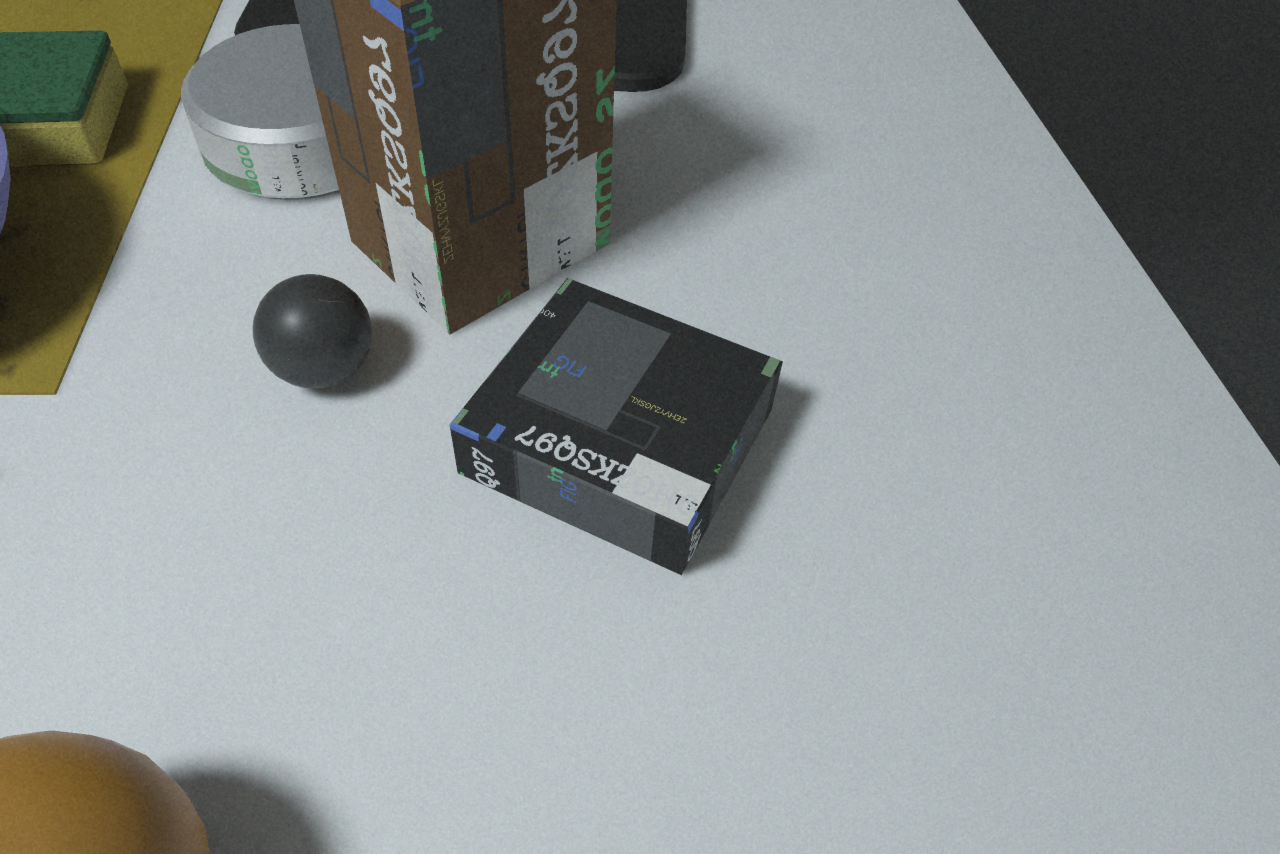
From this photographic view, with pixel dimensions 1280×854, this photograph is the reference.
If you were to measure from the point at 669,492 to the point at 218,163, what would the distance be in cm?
24.8

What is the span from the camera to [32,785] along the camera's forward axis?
0.676 ft

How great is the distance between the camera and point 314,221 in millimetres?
415

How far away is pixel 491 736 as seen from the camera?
0.285 m

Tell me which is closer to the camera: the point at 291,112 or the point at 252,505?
the point at 252,505

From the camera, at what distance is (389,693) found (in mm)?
291

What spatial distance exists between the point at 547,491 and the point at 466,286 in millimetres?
93

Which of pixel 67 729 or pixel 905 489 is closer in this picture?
pixel 67 729

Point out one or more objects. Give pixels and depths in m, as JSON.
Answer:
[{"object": "ball", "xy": [312, 331], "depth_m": 0.331}, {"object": "can", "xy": [260, 115], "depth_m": 0.400}]

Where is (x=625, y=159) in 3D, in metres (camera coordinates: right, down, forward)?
(-0.007, -0.120, 0.450)

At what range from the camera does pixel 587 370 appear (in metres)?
0.334

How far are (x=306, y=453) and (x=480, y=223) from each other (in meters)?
0.100

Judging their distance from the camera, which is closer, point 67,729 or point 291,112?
point 67,729

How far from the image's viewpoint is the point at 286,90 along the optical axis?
412 millimetres

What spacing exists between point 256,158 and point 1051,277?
12.90 inches

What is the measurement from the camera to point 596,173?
379 millimetres

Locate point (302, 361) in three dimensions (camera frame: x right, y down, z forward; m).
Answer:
(-0.113, -0.022, 0.334)

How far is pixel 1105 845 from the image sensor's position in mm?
274
